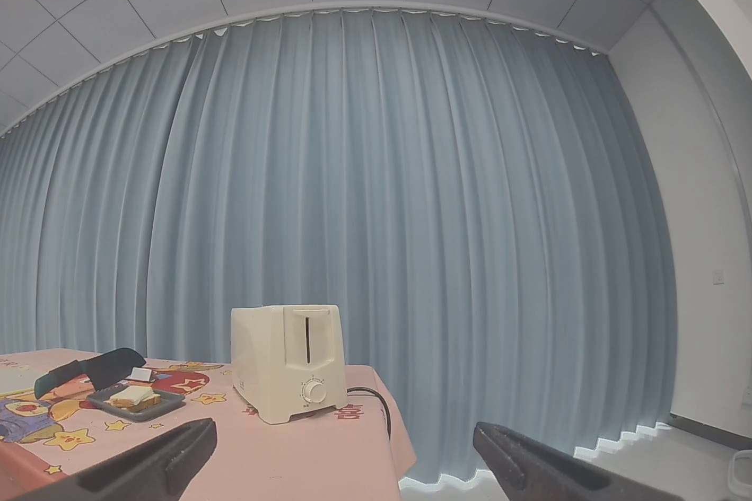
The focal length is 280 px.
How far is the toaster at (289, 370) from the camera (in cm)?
38.8
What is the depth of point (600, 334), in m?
1.17
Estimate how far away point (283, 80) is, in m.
1.36
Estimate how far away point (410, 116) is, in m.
1.30
